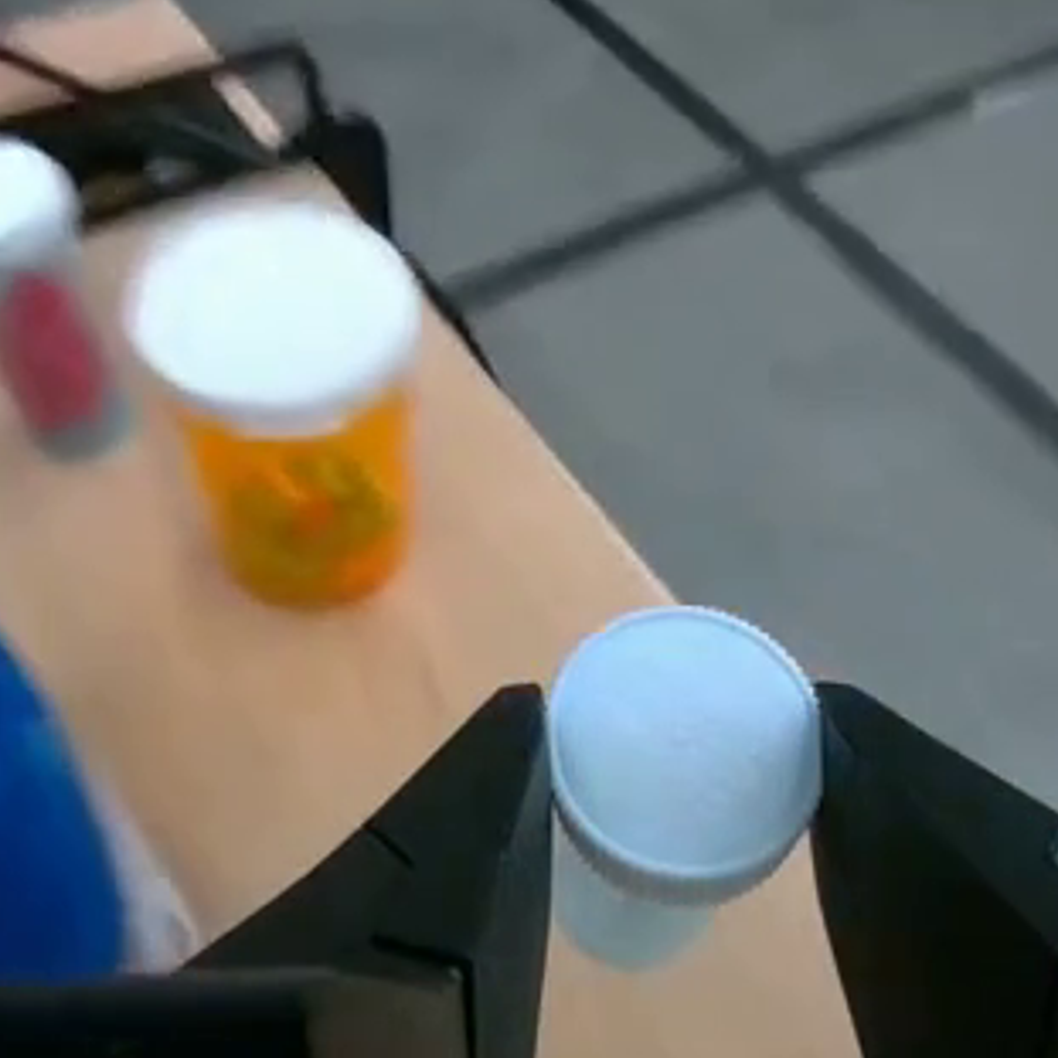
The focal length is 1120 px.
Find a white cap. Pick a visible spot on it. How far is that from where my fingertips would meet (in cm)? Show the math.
Where the fingertips would meet: at (708, 748), depth ≈ 10.9 cm
White cap: at (277, 304), depth ≈ 17.8 cm
Forward = object depth - fingertip depth = 17.8 - 10.9 = 6.9 cm
Right of the fingertips ≈ -6.2 cm
Down from the fingertips ≈ -5.9 cm
Total distance = √(forward² + right² + down²) = √(6.9² + (-6.2)² + (-5.9)²) = 11.0 cm
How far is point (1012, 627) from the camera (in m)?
1.403
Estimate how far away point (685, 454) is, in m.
1.522
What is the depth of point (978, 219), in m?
1.883
